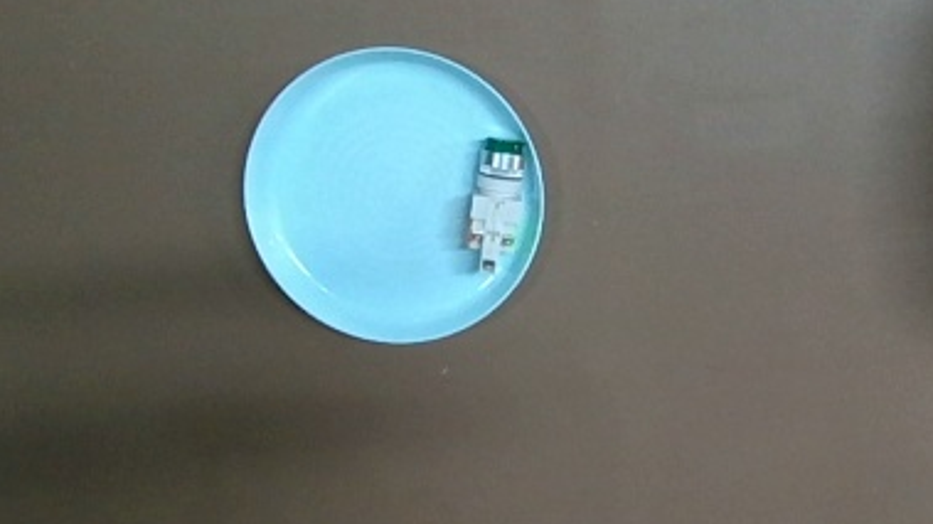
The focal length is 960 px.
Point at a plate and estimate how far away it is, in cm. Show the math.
Location: (360, 168)
Edge pixels: (244, 195), (542, 195)
Apparent size = 542 - 244 = 298 px
Physical size ~ 18.4 cm
Depth = focal length * physical size / apparent size = 960 * 18.4 / 298 = 59.3 cm
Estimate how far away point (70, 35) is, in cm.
57.2
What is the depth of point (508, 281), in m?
0.60
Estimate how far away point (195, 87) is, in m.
0.58
